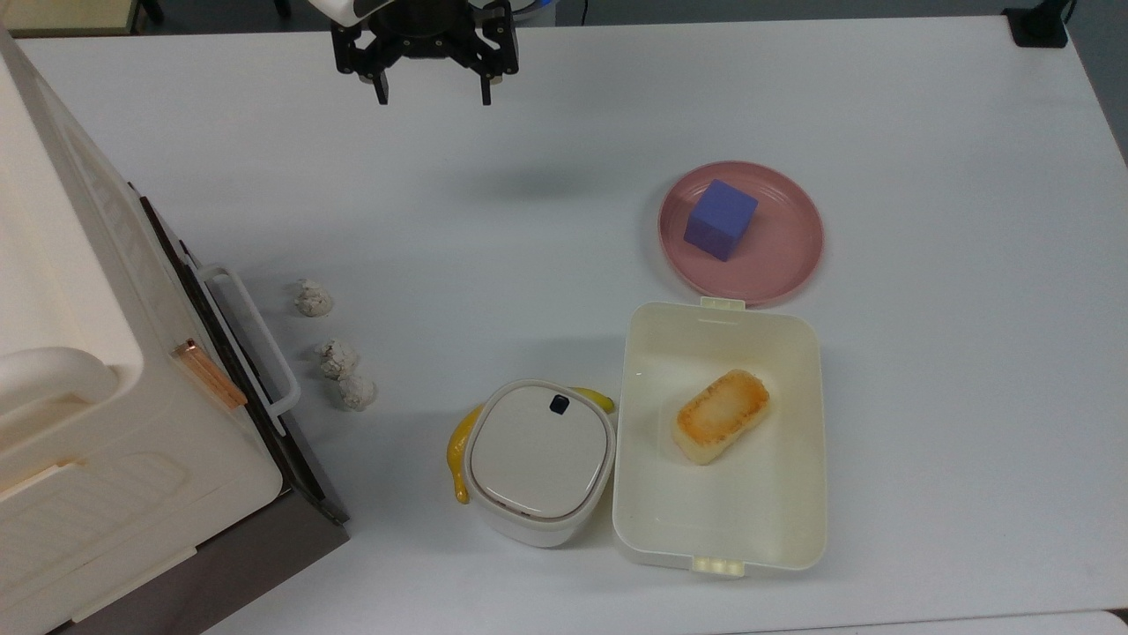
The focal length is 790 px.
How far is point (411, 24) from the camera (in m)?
0.586
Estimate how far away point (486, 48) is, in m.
0.676
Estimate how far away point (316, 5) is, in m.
0.523
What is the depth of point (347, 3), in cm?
51.4
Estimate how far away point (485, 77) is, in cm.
67.9
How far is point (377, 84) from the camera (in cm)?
68.7
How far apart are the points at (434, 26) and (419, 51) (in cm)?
6.3
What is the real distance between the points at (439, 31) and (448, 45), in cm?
3.7
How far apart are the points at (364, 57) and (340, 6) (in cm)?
16.1
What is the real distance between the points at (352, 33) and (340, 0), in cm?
12.6
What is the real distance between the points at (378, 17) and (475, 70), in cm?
10.2
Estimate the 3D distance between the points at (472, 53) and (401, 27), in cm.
8.2
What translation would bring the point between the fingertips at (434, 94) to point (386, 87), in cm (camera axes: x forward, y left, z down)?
-0.9, 4.2, -0.4
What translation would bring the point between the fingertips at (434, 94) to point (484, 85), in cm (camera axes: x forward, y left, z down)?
-2.9, -4.8, 0.0
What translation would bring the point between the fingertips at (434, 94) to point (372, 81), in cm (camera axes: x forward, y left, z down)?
-2.9, 5.0, -0.3
